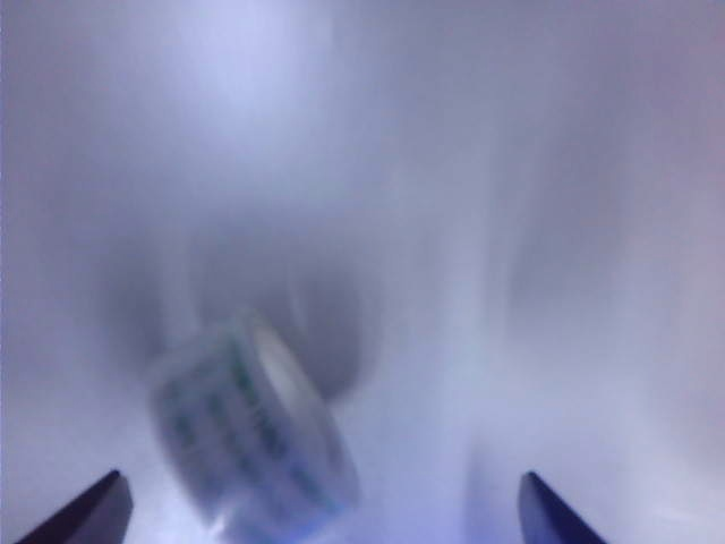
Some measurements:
**Question:** How far does the tape at pixel 250,425 lie from the point of view of this shot (centimetres)?
**Answer:** Approximately 9.2 cm.

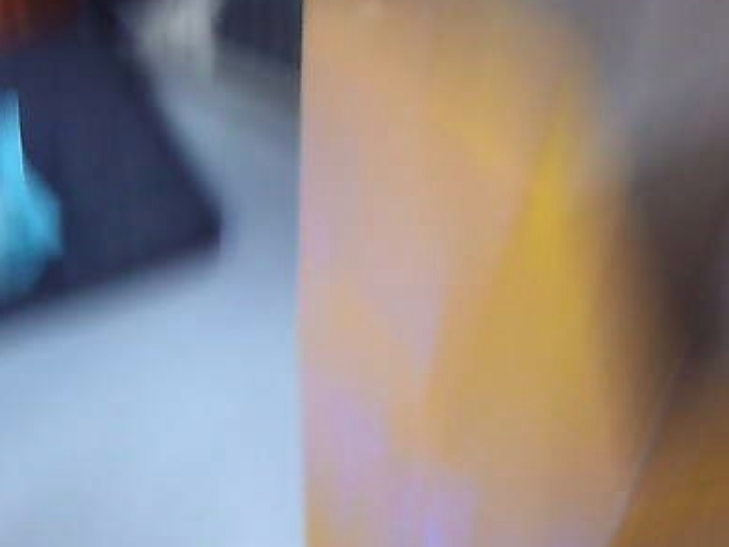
**Question:** How far does the bag at pixel 469,350 lie from the point of view of this shot (centimetres)?
**Answer:** Approximately 13.0 cm.

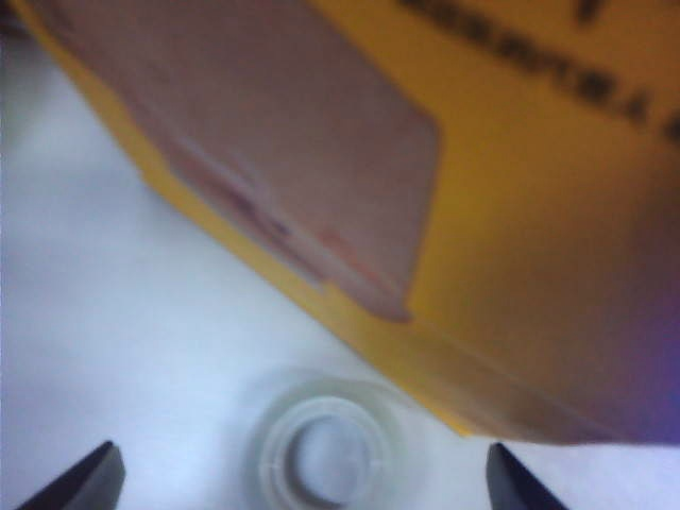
**Question:** How far does the tape at pixel 318,457 lie from the point of view of this shot (centimetres)?
**Answer:** Approximately 15.1 cm.

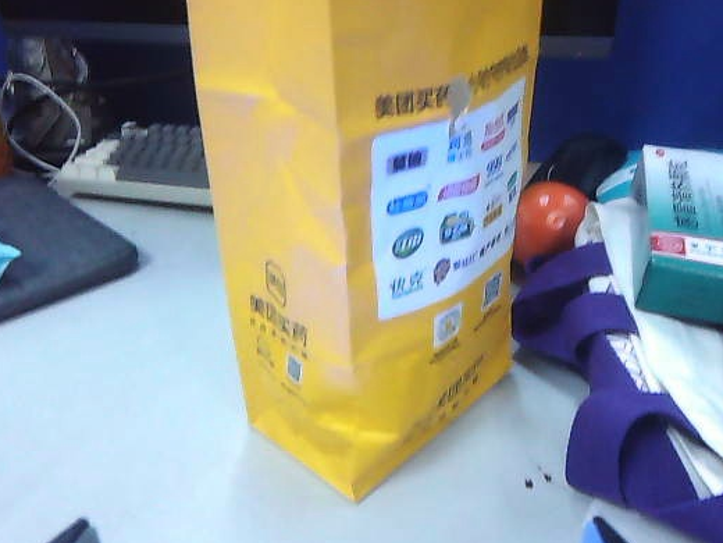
**Question:** How far does the spot at 324,330 lie from the point of view of this shot (centimetres)?
**Answer:** Approximately 28.9 cm.

